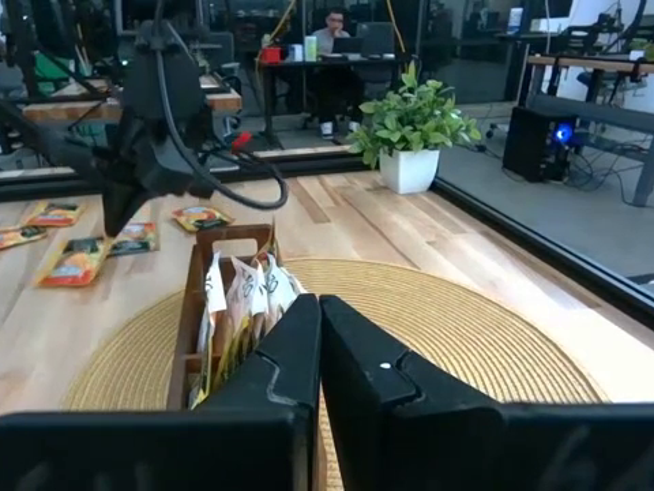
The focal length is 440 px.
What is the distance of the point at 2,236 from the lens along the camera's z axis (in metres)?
0.515

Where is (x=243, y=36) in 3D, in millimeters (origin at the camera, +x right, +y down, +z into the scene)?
(-642, -1587, 3303)

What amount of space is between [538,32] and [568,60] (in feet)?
3.896

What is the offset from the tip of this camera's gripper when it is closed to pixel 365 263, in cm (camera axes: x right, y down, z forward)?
(4.0, 0.1, 37.0)

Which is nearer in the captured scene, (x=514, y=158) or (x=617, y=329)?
(x=617, y=329)

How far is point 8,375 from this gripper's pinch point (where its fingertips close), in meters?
0.318

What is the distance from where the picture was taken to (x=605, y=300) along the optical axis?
42.2cm

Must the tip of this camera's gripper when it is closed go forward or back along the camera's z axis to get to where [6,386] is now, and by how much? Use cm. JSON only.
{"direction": "forward", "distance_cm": 18.6}

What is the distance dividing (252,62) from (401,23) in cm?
125.3

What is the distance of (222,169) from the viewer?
72.8 cm

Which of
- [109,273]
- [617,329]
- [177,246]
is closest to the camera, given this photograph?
[617,329]

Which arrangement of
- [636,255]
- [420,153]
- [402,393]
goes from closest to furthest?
1. [402,393]
2. [420,153]
3. [636,255]

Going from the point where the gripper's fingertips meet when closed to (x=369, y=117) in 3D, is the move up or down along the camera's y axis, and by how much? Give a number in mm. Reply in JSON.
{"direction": "up", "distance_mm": 210}

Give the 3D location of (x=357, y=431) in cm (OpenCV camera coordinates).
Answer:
(0.5, 3.2, 7.6)

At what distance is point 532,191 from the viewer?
305.8cm

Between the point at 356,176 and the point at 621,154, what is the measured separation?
296.4cm

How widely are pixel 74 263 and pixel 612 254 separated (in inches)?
94.82

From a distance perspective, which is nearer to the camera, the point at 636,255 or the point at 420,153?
the point at 420,153

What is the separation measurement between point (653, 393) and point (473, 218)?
1.043 feet

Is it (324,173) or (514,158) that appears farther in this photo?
(514,158)

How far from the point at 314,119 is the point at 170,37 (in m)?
3.471

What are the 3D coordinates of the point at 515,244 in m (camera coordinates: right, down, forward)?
(0.216, -0.001, 0.532)

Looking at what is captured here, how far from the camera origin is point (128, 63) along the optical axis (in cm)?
34.7

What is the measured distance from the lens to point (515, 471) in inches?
1.46

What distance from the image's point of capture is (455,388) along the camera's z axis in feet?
0.212

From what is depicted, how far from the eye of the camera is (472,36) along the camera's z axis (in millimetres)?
3832

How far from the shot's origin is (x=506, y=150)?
11.388 feet
